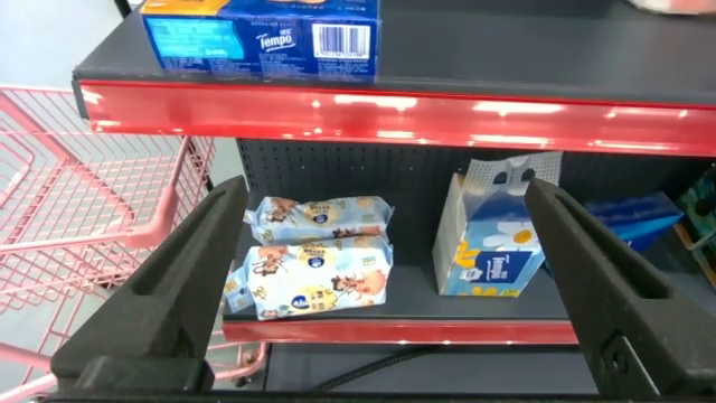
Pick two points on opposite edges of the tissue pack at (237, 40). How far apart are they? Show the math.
Actual size ≈ 16.1 cm
Edges: (150, 40), (377, 40)
Size in pixels = 377 - 150 = 227 px
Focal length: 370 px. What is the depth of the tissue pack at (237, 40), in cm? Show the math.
Depth = focal length * actual size / size in pixels = 370 * 16.1 / 227 = 26.2 cm
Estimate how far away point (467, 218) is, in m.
0.489
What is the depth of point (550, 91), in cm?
28.8
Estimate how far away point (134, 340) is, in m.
0.068
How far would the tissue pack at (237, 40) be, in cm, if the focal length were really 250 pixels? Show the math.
Depth = focal length * actual size / size in pixels = 250 * 16.1 / 227 = 17.7 cm
